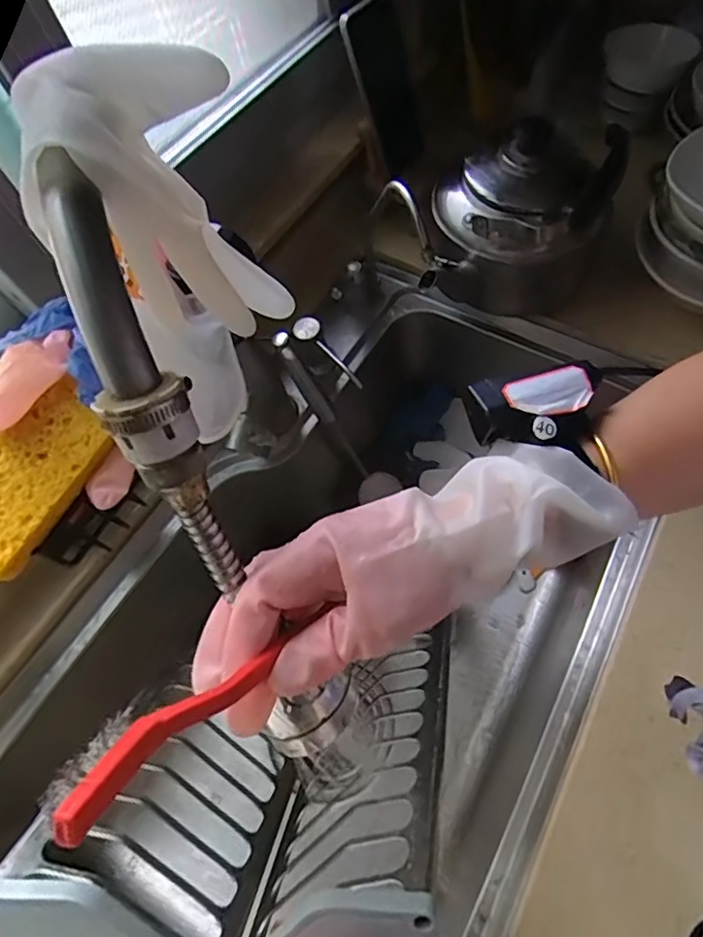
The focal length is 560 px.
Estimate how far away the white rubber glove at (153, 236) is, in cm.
26.5
